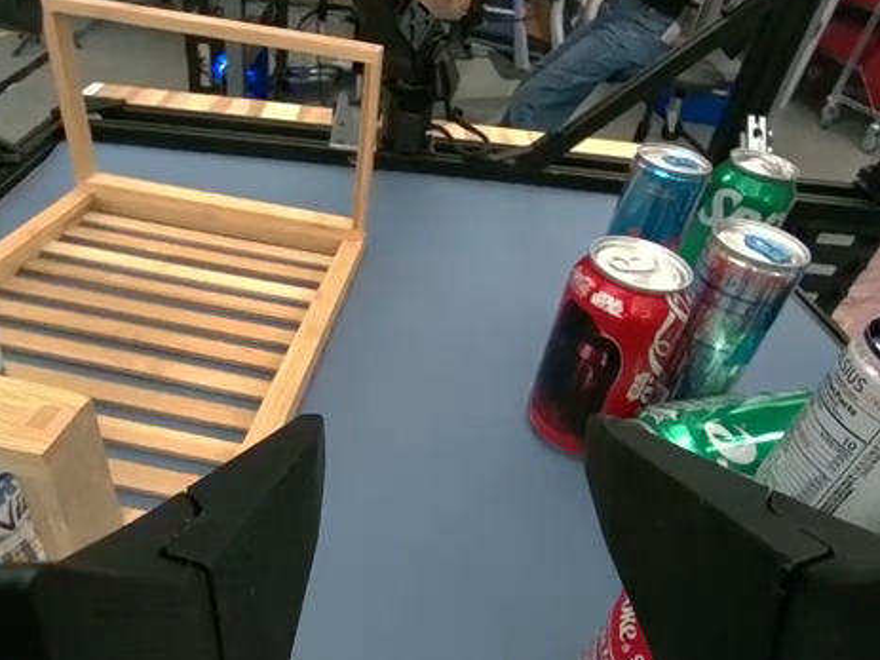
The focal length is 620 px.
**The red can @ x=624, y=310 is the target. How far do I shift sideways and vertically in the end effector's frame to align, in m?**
You'd move 0.10 metres right and 0.04 metres down.

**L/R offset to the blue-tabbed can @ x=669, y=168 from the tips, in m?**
0.17 metres right or so.

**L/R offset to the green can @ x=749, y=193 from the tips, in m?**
0.25 metres right or so.

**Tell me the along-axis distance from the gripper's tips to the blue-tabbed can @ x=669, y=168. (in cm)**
The blue-tabbed can @ x=669, y=168: 33 centimetres.

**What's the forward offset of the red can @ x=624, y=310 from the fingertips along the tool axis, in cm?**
20 centimetres from the fingertips.

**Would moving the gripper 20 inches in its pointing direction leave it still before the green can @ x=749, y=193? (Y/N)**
N

